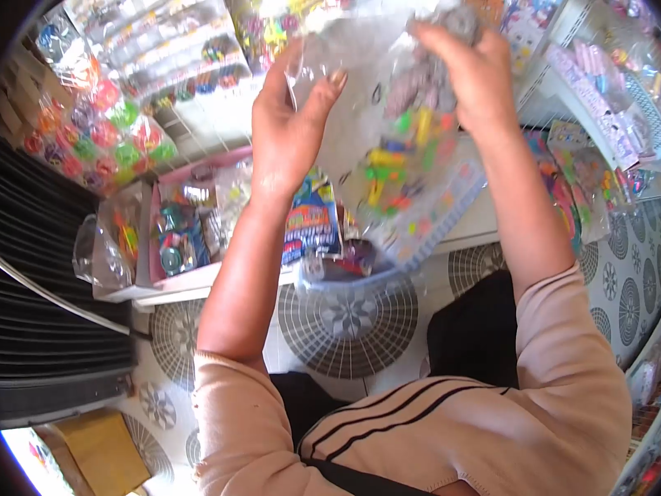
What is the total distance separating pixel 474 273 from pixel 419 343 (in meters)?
0.275

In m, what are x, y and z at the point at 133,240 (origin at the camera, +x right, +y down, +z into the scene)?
(-0.514, -0.021, 0.510)

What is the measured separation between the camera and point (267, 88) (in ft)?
0.529

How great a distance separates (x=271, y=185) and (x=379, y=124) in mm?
217

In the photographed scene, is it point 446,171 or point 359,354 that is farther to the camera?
point 359,354

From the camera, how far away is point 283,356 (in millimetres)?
650

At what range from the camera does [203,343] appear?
0.777 feet

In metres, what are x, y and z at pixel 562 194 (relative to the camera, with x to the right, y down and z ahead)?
(0.784, -0.188, 0.574)

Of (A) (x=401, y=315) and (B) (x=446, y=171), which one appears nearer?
(B) (x=446, y=171)

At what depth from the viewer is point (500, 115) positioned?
0.134 meters

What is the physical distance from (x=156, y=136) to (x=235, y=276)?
475 mm

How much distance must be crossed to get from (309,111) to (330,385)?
2.193ft

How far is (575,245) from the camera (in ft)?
1.878

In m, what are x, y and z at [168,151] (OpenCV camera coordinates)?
(-0.401, -0.235, 0.493)

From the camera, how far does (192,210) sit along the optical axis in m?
0.545

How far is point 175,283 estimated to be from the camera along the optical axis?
542mm

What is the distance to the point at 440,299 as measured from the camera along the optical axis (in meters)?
0.656

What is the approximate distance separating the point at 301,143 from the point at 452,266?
2.143 feet

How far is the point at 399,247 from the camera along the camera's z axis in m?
0.498

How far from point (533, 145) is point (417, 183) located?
70.1 centimetres
